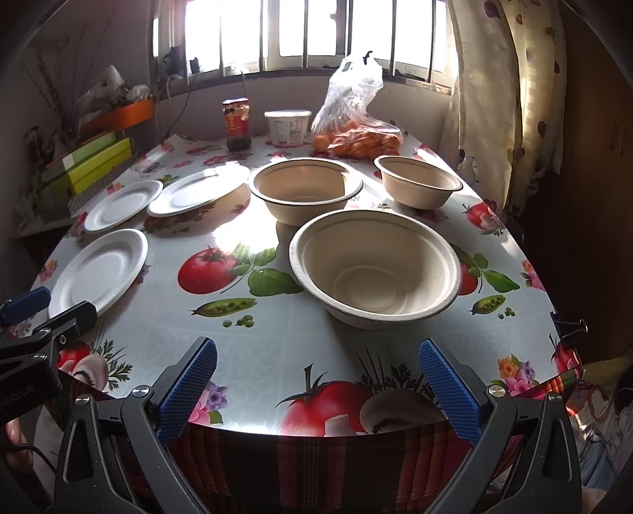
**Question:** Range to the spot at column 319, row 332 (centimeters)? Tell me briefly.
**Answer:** Looks like 17.8 cm.

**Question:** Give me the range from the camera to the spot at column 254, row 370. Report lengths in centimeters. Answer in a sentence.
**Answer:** The camera is 15.3 cm from the spot at column 254, row 370.

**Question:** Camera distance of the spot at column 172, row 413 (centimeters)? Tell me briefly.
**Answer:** 6.2 cm from the camera.

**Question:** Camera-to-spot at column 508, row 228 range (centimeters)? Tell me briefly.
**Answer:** 56.6 cm.

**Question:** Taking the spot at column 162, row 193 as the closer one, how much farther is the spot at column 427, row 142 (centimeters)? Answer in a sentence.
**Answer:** I'd say 35.1 cm.

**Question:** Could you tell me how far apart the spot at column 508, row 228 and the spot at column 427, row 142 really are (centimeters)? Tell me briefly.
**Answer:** ~39.5 cm

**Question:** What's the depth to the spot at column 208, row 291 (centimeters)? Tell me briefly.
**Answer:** Maybe 20.5 cm.

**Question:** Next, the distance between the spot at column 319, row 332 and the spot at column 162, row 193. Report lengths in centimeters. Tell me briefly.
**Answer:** Best guess: 36.3 cm.

